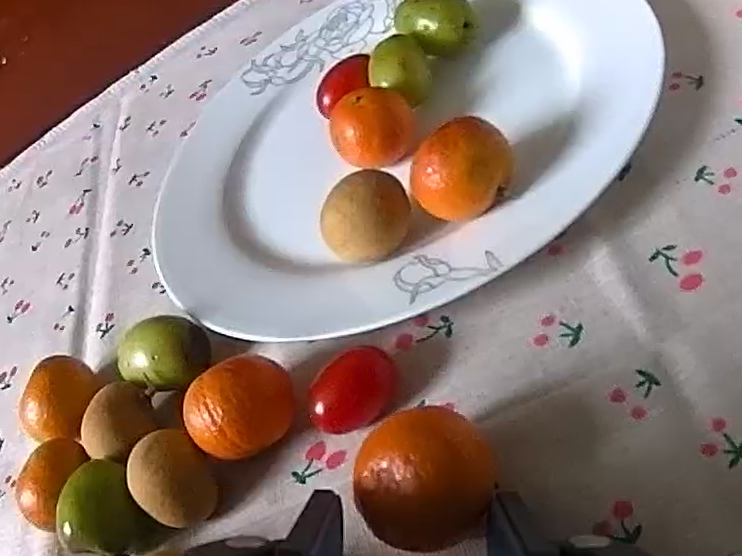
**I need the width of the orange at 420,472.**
2.8 centimeters.

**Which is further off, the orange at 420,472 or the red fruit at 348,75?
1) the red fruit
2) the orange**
1

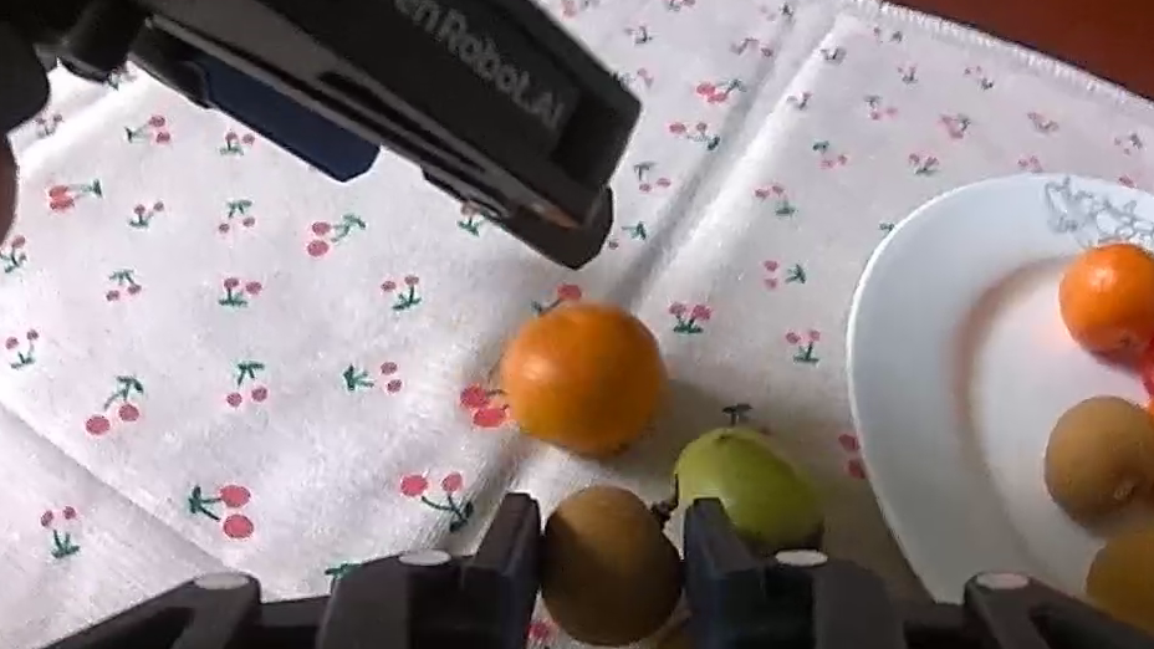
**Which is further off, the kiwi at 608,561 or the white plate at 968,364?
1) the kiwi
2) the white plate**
2

